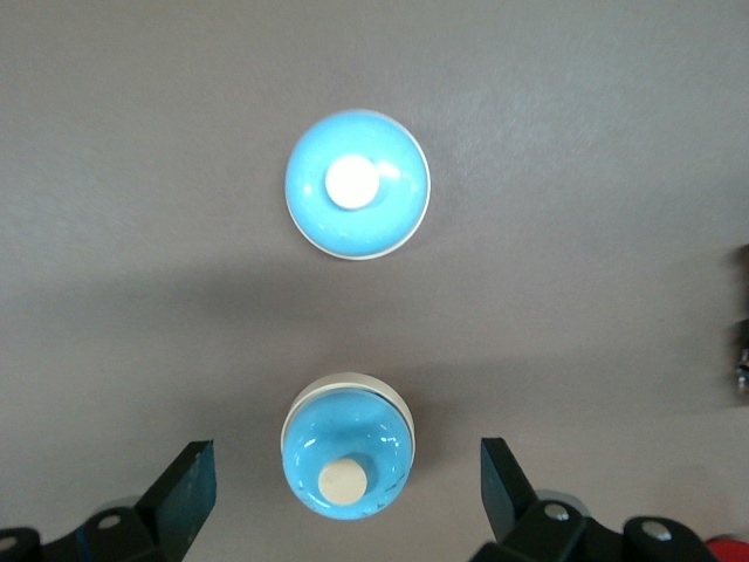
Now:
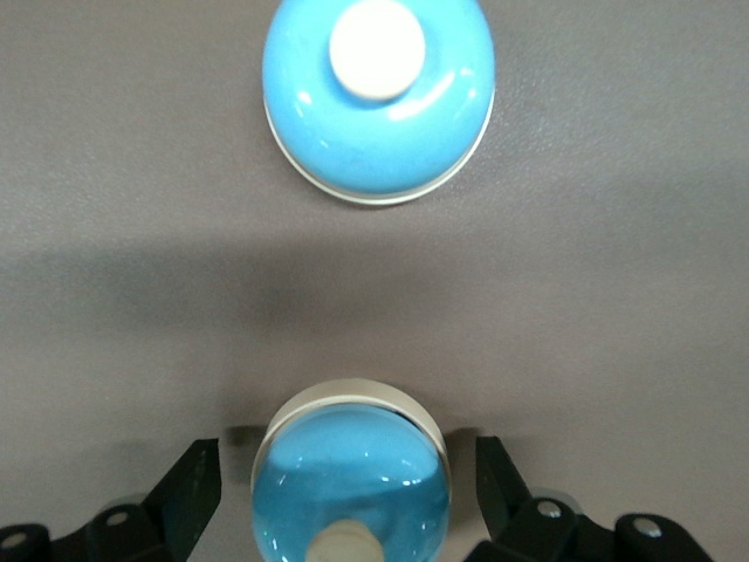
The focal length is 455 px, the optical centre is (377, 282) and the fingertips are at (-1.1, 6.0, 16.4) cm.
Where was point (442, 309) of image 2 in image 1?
[406, 325]
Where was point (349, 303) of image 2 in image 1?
[344, 322]
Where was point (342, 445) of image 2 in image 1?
[340, 414]
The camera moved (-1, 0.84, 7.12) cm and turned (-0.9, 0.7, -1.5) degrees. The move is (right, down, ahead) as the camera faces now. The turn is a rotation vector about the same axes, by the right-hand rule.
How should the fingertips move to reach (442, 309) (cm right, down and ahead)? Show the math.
Match in image 1: (406, 325)
Lens distortion: small
With the camera's turn undone = (406, 325) rotated by (0.9, -0.7, 1.5) degrees = (399, 318)
Parallax in x = 399 - 442 = -43 px
Pixels from centre = 399 - 377 = 22 px
Depth = (focal length × move right - pixels from centre × move ahead) / parallax = (455 × (-1) - 22 × 7.12) / (-43) = (-455 - 156.64) / (-43) = -611.64 / (-43) = 14.2 cm
Right of the camera = (x - centre x) × depth / focal length = (442 - 377) × 14.2 / 455 = 2.0 cm
Down from the camera = (y - centre y) × depth / focal length = (309 - 282) × 14.2 / 455 = 0.8 cm
From the fingertips = (right, down, depth) - fingertips = (2.0, 0.8, 14.2) - (-1.1, 6.0, 16.4) = (3.1, -5.2, -2.2) cm
Between the fingers? no
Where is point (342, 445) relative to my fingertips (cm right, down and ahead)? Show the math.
Match in image 1: (340, 414)
Lens distortion: small
With the camera's turn undone = (340, 414) rotated by (0.9, -0.7, 1.5) degrees = (331, 405)
Parallax in y = 405 - 445 = -40 px
Pixels from centre = 405 - 282 = 123 px
Depth = (focal length × move down - pixels from centre × move ahead) / parallax = (455 × 0.84 - 123 × 7.12) / (-40) = (382.2 - 875.76) / (-40) = -493.56 / (-40) = 12.3 cm
Right of the camera = (x - centre x) × depth / focal length = (342 - 377) × 12.3 / 455 = -0.9 cm
Down from the camera = (y - centre y) × depth / focal length = (445 - 282) × 12.3 / 455 = 4.4 cm
From the fingertips = (right, down, depth) - fingertips = (-0.9, 4.4, 12.3) - (-1.1, 6.0, 16.4) = (0.2, -1.6, -4.1) cm
Between the fingers? no
